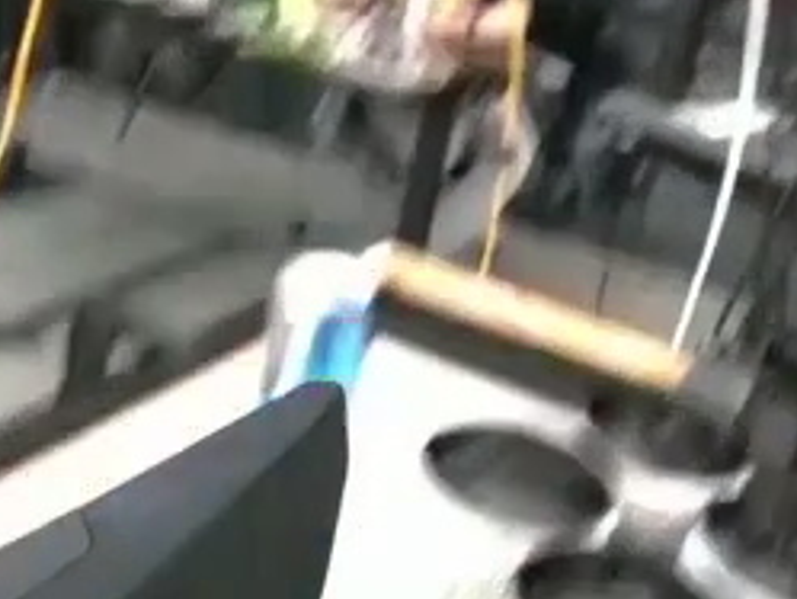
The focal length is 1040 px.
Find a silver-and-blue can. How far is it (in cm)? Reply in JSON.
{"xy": [324, 293], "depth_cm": 51.7}
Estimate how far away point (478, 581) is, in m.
0.252
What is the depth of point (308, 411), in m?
0.096
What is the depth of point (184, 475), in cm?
8.0
